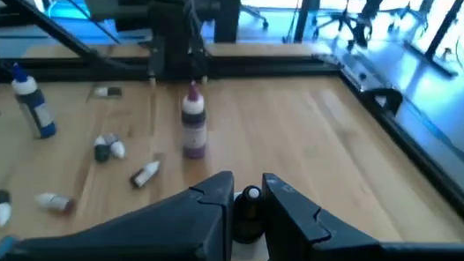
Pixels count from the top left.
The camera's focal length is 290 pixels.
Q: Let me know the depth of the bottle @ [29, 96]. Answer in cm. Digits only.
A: 40.6
